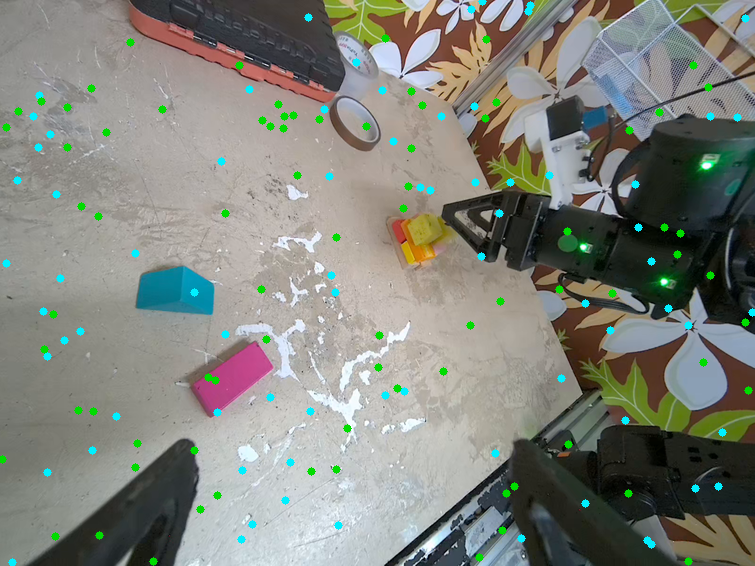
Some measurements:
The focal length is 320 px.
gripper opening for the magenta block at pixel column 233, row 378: 29 millimetres
